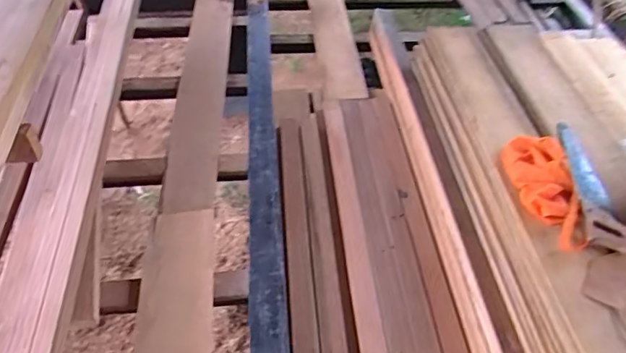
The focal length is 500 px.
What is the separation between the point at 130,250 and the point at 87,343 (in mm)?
530

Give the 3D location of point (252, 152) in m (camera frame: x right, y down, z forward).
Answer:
(-0.213, -0.083, 1.780)

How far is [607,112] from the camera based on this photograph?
1.824 m

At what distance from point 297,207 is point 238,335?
2.369 ft

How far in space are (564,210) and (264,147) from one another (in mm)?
989

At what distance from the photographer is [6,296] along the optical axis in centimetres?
133.5

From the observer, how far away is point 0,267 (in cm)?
136.4

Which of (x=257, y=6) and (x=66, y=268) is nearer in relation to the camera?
(x=66, y=268)

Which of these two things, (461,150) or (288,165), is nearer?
(461,150)

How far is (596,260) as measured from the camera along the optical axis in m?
1.232

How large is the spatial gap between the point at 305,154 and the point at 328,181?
6.96 inches

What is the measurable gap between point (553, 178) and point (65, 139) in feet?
5.335

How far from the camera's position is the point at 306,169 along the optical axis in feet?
6.178

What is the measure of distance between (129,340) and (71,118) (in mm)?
1018

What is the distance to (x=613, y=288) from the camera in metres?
1.177

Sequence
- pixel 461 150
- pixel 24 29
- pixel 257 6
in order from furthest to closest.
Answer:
pixel 257 6, pixel 461 150, pixel 24 29

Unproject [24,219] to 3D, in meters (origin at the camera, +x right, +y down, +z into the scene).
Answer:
(-0.864, 0.129, 1.511)

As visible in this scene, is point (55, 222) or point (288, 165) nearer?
point (55, 222)

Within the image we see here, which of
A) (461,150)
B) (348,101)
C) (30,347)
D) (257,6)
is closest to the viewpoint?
(30,347)

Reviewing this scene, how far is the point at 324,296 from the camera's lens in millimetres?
1515

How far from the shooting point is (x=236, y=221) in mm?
2560

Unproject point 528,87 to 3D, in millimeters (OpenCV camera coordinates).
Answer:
(726, -301, 1701)

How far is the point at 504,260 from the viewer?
1.353 metres
